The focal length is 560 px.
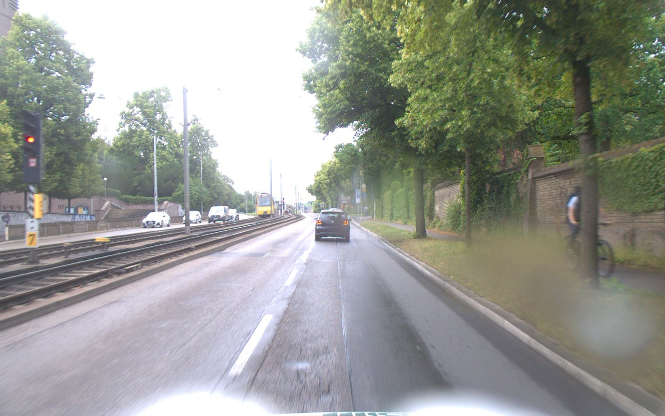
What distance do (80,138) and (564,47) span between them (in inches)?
1697

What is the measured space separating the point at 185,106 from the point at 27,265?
17302 mm

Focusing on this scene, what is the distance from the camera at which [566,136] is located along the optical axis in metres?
35.0

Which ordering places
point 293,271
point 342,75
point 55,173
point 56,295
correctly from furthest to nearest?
point 55,173 → point 342,75 → point 293,271 → point 56,295

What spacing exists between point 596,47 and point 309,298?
18.6 feet

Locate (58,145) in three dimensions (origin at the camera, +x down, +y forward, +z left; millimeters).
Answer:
(-4239, 41894, 20916)

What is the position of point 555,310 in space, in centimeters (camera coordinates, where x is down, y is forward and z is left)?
(130, 721, -281)

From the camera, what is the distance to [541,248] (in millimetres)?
16870

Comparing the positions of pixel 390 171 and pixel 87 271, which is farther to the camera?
pixel 390 171

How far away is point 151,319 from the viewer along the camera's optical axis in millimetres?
7563

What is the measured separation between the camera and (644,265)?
474 inches

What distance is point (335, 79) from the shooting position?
63.4 ft

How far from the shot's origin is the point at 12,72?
39470 millimetres

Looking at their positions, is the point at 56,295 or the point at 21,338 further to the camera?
the point at 56,295

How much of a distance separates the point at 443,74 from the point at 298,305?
10.7 metres

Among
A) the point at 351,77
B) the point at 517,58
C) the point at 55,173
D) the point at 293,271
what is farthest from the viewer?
the point at 55,173

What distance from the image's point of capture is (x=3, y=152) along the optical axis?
32686 millimetres

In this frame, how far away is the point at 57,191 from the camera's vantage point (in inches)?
2367

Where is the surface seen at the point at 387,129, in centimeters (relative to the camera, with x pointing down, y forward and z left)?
(-282, 2208, -196)

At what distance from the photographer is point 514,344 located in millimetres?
6485

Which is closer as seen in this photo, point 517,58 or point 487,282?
point 487,282

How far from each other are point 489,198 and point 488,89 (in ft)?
29.3

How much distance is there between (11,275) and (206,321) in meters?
7.66
